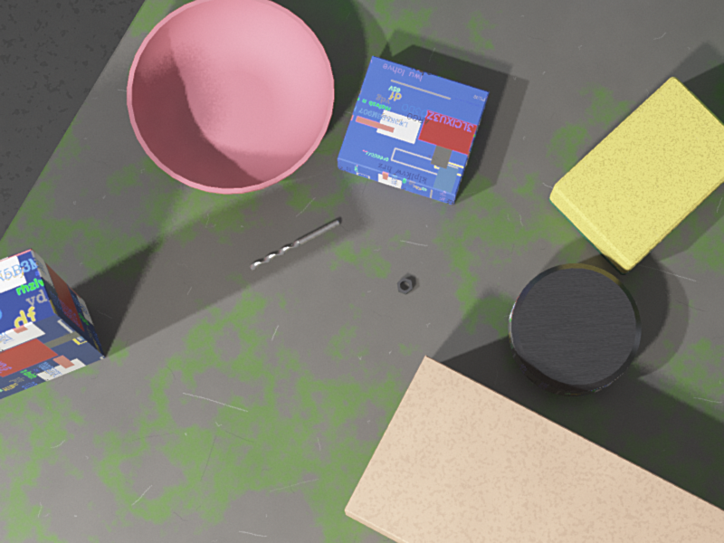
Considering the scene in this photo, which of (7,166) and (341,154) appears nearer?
(341,154)

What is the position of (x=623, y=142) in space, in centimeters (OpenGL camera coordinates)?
(17.4, 8.6, -109.5)

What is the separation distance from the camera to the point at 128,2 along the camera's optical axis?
197.0cm

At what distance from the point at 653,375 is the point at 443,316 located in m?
0.15

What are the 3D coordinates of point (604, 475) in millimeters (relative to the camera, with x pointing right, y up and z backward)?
(150, -126, -1021)

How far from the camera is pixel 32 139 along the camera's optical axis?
1.94m

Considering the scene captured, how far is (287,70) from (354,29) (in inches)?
2.23

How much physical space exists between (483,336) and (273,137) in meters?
0.20

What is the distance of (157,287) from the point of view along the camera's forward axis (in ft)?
3.66

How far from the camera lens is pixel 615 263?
1104mm

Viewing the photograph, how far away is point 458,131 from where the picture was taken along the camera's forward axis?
110.6cm

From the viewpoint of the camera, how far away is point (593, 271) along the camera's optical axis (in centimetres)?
108.1

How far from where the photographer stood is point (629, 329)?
1.07 m

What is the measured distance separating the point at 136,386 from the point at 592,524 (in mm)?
315

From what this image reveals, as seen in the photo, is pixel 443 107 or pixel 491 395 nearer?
pixel 491 395

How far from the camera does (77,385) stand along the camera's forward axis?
1.10 m
